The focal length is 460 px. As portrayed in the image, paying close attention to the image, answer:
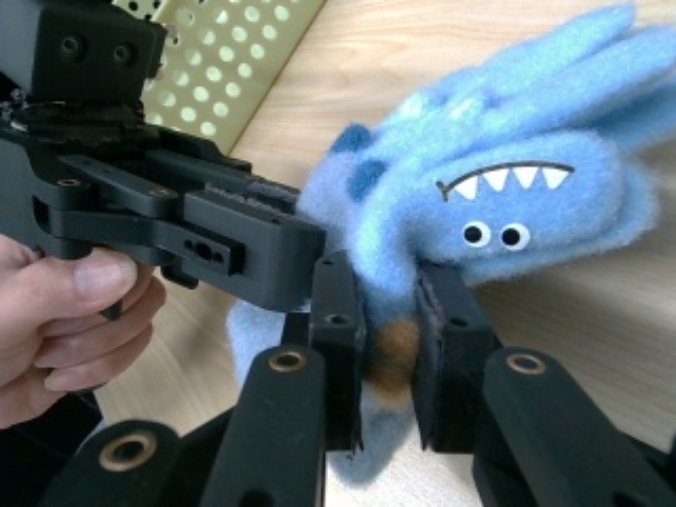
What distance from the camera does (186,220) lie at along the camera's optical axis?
0.125m

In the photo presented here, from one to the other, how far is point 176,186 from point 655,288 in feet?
0.500

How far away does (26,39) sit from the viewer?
5.66 inches

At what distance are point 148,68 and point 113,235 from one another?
0.305ft

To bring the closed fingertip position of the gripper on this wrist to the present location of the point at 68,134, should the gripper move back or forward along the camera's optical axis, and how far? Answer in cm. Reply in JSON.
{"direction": "forward", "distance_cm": 3.9}

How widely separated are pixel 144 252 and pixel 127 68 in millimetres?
87

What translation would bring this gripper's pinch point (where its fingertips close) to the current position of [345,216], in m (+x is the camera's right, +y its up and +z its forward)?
(-0.006, 0.015, -0.003)

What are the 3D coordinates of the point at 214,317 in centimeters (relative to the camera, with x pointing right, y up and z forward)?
(-6.4, -3.3, 23.8)

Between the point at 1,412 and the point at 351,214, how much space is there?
16.5 cm

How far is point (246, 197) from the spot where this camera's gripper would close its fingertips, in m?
0.065

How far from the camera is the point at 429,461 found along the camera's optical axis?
133 mm

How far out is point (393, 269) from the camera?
0.282ft

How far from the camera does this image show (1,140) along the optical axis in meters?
0.132

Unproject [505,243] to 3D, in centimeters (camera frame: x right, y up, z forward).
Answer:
(3.1, 0.2, 8.4)

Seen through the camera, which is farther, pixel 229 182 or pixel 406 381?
pixel 229 182

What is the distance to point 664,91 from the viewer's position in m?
0.089

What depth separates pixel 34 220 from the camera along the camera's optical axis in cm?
12.7

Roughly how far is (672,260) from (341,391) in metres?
0.097

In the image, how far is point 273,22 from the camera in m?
0.296

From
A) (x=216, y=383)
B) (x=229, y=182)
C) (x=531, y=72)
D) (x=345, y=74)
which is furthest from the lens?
(x=345, y=74)

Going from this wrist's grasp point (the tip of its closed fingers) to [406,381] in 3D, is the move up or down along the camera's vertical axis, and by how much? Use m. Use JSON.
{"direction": "down", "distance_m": 0.017}

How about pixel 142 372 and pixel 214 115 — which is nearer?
pixel 142 372

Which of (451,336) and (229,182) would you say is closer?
(451,336)

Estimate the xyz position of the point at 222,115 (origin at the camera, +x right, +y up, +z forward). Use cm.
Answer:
(-7.4, 9.0, 29.6)

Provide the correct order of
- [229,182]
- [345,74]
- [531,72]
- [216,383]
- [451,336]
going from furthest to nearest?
[345,74] > [216,383] > [229,182] > [531,72] > [451,336]

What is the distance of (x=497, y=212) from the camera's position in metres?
0.082

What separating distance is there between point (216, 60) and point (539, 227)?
0.257 metres
